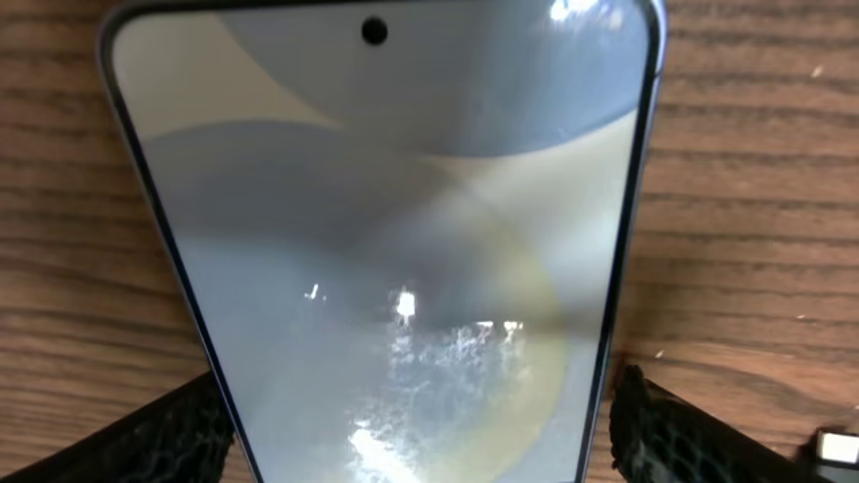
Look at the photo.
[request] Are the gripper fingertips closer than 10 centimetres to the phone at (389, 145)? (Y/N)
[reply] Y
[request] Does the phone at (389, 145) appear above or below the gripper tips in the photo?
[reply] above
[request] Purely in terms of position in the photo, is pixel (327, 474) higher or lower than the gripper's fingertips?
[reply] lower
